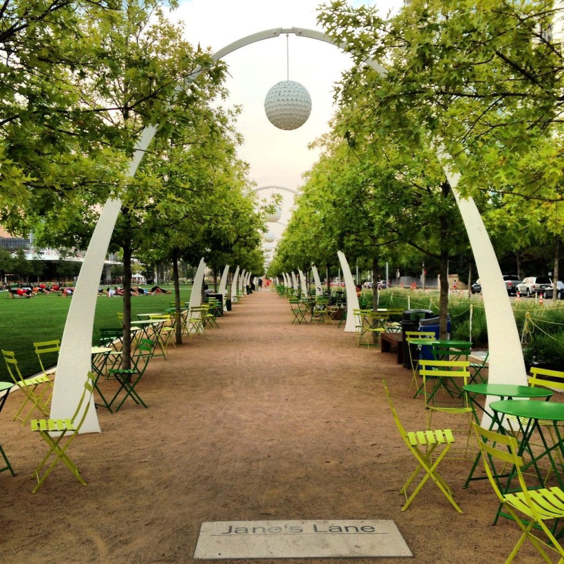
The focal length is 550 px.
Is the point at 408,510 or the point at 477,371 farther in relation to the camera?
the point at 477,371

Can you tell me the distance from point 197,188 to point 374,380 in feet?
17.9

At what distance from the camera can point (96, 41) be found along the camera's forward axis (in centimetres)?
784

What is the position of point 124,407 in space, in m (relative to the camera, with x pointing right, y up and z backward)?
(-2.45, -1.94, -8.53)

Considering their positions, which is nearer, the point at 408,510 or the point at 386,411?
the point at 408,510

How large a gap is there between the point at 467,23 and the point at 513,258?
191ft

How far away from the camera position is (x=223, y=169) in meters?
15.7

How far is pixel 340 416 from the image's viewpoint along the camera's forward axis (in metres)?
7.79

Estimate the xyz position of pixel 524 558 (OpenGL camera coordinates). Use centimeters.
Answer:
(166, -189, -376)

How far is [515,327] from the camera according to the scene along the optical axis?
727 centimetres

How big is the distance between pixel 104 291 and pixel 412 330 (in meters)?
55.7

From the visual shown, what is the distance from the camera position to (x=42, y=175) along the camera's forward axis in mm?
5332

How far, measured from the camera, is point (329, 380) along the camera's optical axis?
416 inches

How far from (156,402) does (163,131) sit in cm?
492

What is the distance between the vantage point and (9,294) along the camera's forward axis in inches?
2046

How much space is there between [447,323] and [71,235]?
8.15m

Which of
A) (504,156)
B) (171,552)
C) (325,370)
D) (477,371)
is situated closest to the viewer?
(171,552)

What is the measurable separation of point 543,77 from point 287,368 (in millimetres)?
8161

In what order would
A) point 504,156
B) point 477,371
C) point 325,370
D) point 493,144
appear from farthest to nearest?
point 325,370 > point 477,371 > point 493,144 > point 504,156

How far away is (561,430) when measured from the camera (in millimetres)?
6758

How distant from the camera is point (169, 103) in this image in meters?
5.81

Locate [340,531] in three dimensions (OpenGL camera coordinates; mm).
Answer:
(442, -1883, -4145)

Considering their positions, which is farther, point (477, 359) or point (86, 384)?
point (477, 359)
